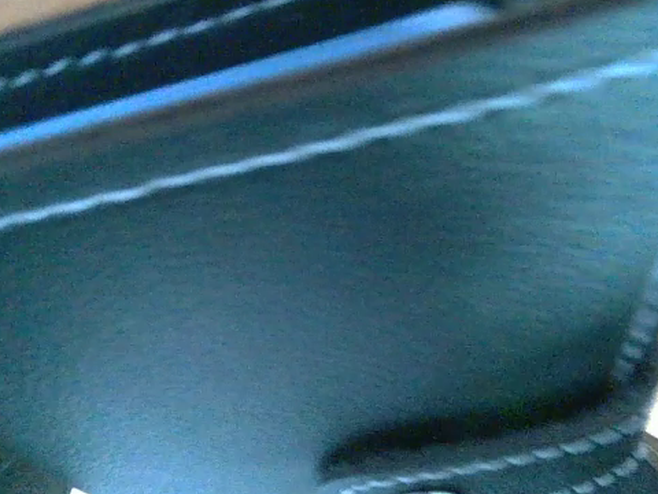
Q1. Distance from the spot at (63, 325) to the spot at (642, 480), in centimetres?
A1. ~7.6 centimetres.

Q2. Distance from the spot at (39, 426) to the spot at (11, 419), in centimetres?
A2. ~0.3 centimetres.

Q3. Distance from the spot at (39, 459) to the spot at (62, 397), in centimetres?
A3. ~1.7 centimetres.

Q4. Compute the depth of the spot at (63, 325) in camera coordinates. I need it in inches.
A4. ~2.0 inches.

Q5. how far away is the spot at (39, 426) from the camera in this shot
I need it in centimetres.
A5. ~6.3 centimetres.

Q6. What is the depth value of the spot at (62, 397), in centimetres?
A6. ~5.8 centimetres.

